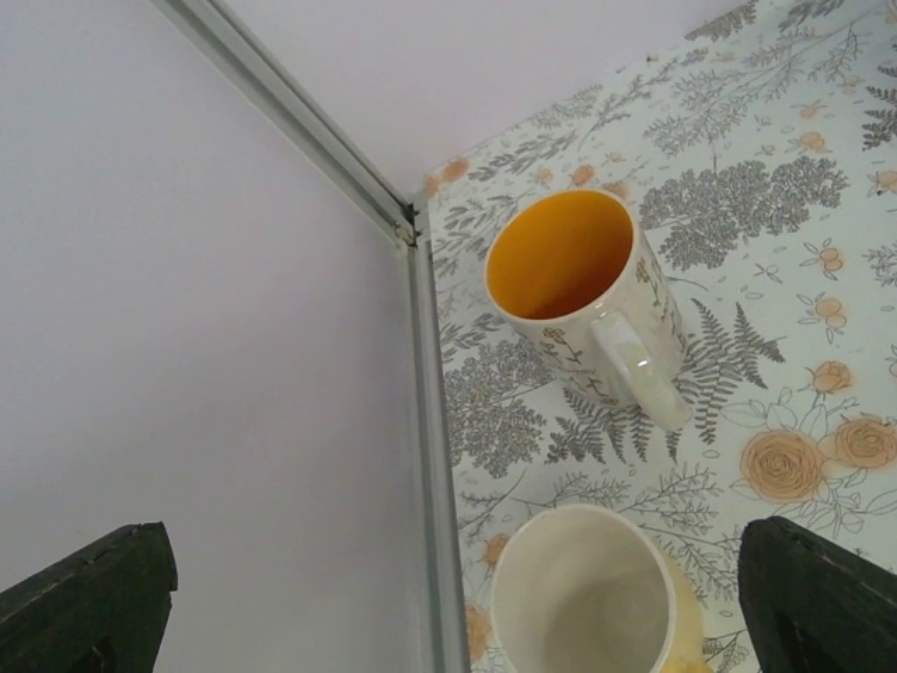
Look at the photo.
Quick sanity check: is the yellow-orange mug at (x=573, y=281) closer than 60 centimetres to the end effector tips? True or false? True.
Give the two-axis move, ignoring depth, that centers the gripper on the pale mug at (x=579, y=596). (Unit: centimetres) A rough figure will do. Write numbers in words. Seven centimetres to the right, nineteen centimetres down.
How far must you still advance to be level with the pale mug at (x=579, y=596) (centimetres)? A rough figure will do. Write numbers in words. Seventeen centimetres.
